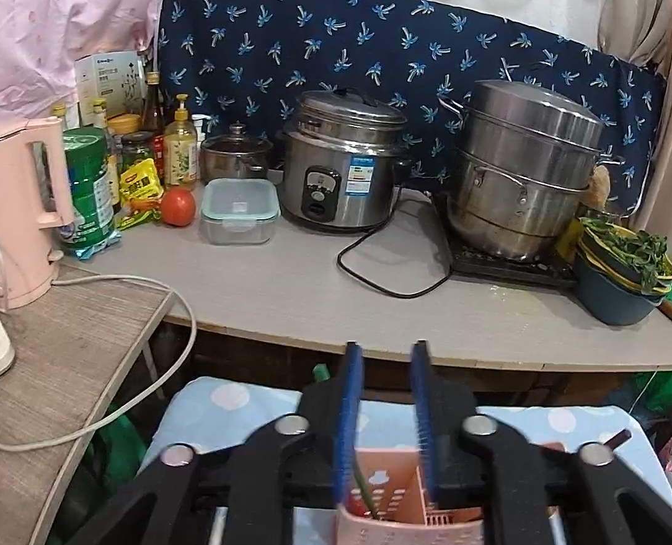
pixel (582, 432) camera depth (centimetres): 42.2
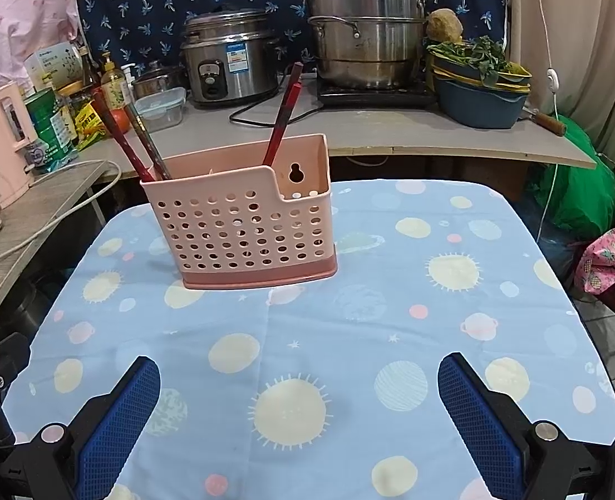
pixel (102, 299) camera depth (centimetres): 39.3
